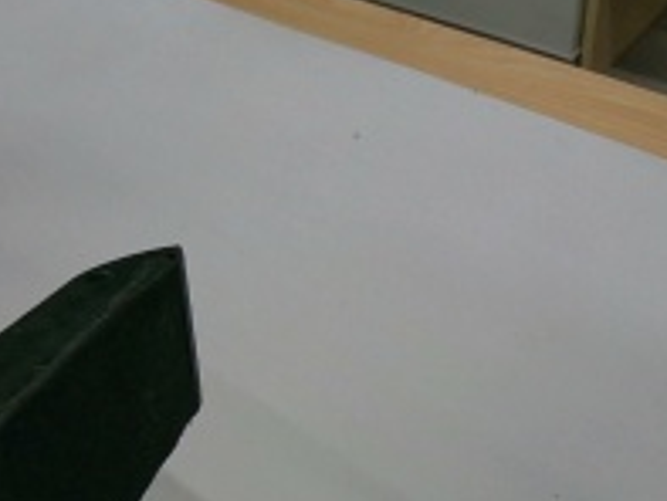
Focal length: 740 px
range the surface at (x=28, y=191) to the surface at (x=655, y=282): 30 cm
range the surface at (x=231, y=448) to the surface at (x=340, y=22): 37 cm
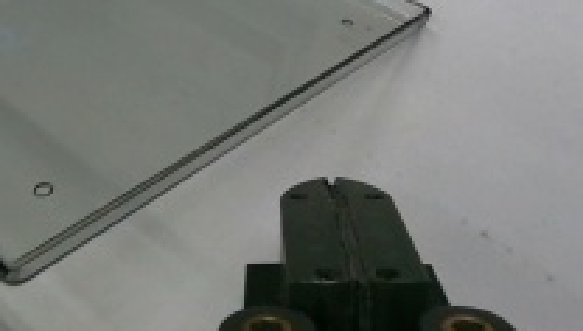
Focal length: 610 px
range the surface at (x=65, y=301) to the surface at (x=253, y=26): 9 cm
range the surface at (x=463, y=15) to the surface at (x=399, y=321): 11 cm
